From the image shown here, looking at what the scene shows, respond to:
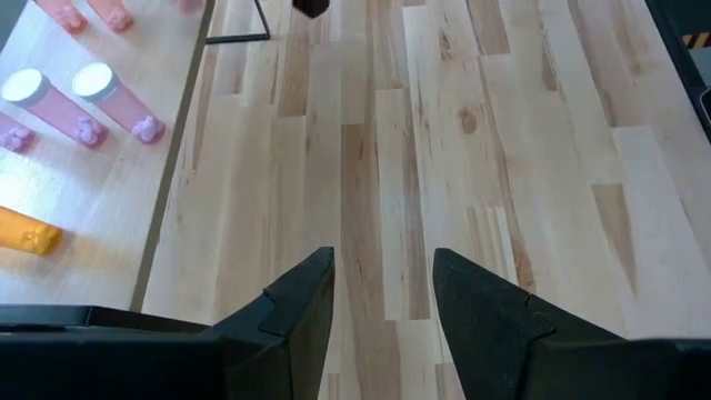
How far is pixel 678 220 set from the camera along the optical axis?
1.172 feet

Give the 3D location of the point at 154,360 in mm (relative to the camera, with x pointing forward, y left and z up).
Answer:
(34, 19, -15)

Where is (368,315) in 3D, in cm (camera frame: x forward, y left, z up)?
(35.4, -1.0, -11.0)

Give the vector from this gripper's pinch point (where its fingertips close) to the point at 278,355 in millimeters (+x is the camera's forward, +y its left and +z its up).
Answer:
(-58, 22, -3)

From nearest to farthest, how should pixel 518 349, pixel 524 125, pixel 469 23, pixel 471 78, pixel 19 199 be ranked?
1. pixel 518 349
2. pixel 19 199
3. pixel 524 125
4. pixel 471 78
5. pixel 469 23

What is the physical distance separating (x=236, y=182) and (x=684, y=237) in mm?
475

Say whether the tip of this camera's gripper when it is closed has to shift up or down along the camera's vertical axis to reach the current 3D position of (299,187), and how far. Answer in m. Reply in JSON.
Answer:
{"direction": "up", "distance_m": 0.037}

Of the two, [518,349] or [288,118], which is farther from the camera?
[288,118]

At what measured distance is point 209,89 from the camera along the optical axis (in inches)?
19.03

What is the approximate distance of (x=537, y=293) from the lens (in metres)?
0.346

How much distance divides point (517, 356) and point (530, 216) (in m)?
0.346

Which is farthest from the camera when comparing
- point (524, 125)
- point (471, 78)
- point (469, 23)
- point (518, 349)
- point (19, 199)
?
point (469, 23)

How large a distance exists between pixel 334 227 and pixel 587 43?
0.392 meters

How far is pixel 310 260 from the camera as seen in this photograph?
0.093 m

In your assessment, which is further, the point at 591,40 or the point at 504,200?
the point at 591,40

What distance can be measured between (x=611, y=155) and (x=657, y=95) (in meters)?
0.102

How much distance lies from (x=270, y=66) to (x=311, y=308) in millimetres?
479

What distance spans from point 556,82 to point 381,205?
0.263 metres

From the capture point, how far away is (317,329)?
7.7cm

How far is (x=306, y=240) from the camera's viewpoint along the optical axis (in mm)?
389

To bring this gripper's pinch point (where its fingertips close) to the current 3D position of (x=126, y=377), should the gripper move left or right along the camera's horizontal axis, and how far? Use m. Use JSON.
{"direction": "left", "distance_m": 0.033}

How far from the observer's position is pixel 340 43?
1.607ft

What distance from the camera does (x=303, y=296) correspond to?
0.238 feet

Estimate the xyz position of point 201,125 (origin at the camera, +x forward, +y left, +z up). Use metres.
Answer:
(0.462, 0.201, 0.100)

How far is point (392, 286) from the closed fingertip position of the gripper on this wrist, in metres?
0.262

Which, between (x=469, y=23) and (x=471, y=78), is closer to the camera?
(x=471, y=78)

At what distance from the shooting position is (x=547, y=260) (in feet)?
1.167
